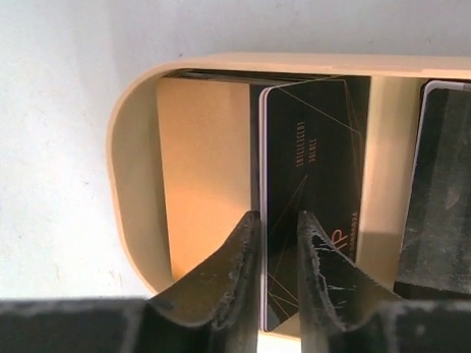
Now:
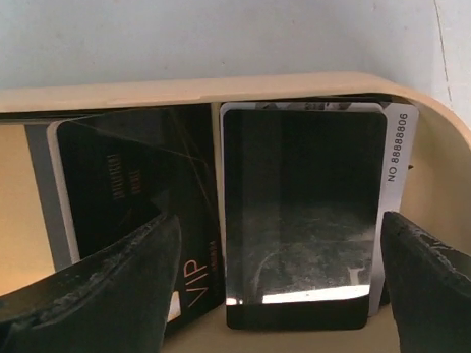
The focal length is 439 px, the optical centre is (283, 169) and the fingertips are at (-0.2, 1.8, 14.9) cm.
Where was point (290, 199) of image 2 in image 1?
out of view
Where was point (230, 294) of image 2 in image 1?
[401, 271]
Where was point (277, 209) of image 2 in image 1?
[466, 195]
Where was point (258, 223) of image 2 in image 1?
[443, 206]
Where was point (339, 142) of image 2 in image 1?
out of view
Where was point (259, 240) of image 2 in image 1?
[441, 223]
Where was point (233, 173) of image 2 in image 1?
[426, 153]
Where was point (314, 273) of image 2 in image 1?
out of view
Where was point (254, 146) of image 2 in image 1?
[454, 129]
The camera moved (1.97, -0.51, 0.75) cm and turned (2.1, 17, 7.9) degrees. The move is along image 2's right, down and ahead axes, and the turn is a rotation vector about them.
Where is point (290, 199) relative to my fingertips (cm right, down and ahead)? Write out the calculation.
In image 1: out of view, so can't triangulate
Depth ≈ 15.3 cm
Right of the camera = (x - centre x) · depth / focal length = (290 - 283) · 15.3 / 439 = 0.2 cm
Down from the camera = (y - centre y) · depth / focal length = (199 - 169) · 15.3 / 439 = 1.0 cm
Offset = (right, down, depth) - fingertips = (0.2, 1.0, 15.3) - (-0.2, 1.8, 14.9) = (0.4, -0.8, 0.4) cm
Between the fingers? maybe
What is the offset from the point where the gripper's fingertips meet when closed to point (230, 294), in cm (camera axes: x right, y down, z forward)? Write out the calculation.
In image 1: (401, 271)
Lens distortion: small
Without the rotation = (401, 271) rotated by (-2.1, -17, -7.9) degrees = (282, 276)
Parallax in x = 282 - 230 = 52 px
Pixels from centre = 282 - 283 = -1 px
Depth = (focal length · move right - pixels from centre · move ahead) / parallax = (439 · 1.97 - (-1) · 0.75) / 52 = (864.83 - (-0.75)) / 52 = 865.58 / 52 = 16.6 cm
Right of the camera = (x - centre x) · depth / focal length = (230 - 283) · 16.6 / 439 = -2.0 cm
Down from the camera = (y - centre y) · depth / focal length = (294 - 169) · 16.6 / 439 = 4.7 cm
Offset = (right, down, depth) - fingertips = (-2.0, 4.7, 16.6) - (-0.2, 1.8, 14.9) = (-1.8, 2.9, 1.7) cm
Between the fingers? no
